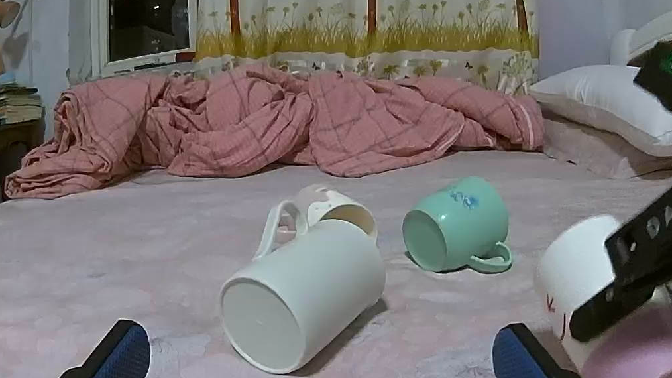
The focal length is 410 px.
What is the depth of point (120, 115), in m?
0.972
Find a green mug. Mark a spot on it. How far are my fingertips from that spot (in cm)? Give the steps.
Where the fingertips would meet: at (317, 313), depth ≈ 13.1 cm
Green mug: at (458, 225), depth ≈ 38.9 cm
Forward = object depth - fingertip depth = 38.9 - 13.1 = 25.8 cm
Right of the fingertips ≈ 13.9 cm
Down from the fingertips ≈ -1.6 cm
Straight-line distance = √(forward² + right² + down²) = √(25.8² + 13.9² + (-1.6)²) = 29.3 cm
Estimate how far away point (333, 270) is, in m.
0.275
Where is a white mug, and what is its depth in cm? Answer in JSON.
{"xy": [299, 294], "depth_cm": 24.5}
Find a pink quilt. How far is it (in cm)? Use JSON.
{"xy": [244, 121], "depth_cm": 100.8}
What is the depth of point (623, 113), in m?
0.741
